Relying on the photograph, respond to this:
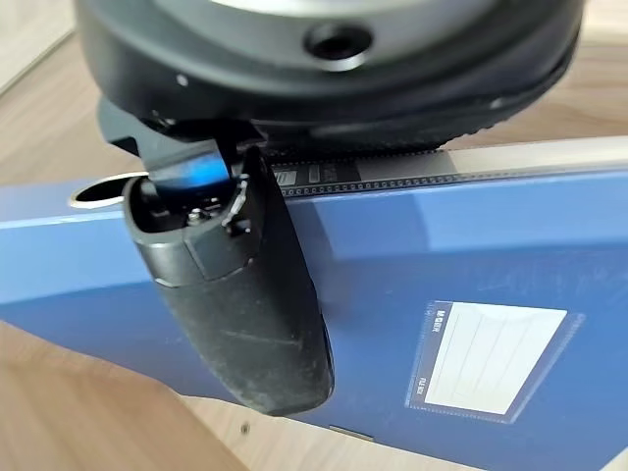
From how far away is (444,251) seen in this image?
0.08 m

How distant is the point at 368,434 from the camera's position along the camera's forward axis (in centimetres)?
17.4

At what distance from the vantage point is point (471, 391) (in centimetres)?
12.3

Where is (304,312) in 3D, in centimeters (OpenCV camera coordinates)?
(-0.2, 1.6, 7.0)

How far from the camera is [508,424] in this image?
14.1 cm

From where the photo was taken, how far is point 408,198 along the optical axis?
2.68 inches

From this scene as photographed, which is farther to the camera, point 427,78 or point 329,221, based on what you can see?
point 329,221

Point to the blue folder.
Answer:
(470,255)

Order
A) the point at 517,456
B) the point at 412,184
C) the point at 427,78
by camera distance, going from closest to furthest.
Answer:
1. the point at 427,78
2. the point at 412,184
3. the point at 517,456

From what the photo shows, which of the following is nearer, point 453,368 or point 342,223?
point 342,223

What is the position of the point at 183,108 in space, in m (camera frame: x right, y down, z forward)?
(-0.021, -0.022, 0.048)

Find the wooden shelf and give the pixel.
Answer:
(78,411)

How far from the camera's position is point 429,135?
2.46 inches

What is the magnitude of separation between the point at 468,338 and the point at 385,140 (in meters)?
0.07

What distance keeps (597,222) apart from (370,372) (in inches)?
3.55

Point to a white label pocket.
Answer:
(486, 357)

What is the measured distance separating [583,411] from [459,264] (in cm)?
11.4

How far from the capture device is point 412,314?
3.70 inches

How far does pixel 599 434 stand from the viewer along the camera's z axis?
0.464 feet

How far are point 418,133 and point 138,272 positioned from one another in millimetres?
87
